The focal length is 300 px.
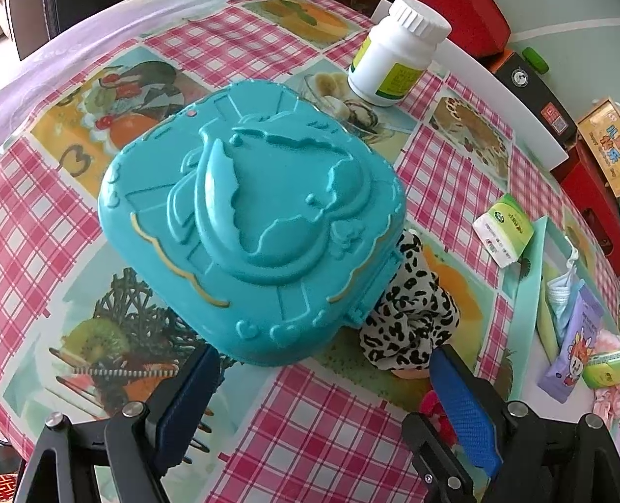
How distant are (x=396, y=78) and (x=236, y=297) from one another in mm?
233

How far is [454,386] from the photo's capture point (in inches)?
3.32

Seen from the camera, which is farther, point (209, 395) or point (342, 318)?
point (209, 395)

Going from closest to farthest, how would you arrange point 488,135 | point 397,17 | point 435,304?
1. point 435,304
2. point 397,17
3. point 488,135

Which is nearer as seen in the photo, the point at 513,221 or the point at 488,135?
the point at 513,221

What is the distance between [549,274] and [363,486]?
0.26 meters

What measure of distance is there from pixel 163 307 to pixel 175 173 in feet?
0.29

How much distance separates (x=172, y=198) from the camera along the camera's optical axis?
2.65 inches

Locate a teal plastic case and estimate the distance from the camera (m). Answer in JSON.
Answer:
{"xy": [250, 233], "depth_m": 0.068}

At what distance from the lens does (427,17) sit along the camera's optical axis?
0.16 meters

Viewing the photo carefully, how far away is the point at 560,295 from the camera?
0.616 feet

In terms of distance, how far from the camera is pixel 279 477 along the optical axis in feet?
0.38

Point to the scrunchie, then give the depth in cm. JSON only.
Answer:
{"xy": [409, 321], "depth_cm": 12.7}

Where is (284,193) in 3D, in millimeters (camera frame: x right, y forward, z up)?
(-6, 75, 15)

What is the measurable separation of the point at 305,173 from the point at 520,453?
0.09 metres

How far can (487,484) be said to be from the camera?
0.14 meters

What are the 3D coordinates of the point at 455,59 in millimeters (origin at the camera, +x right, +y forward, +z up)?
(220, 358, 304)

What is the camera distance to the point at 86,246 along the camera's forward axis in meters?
0.13

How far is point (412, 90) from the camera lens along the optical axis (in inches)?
11.14
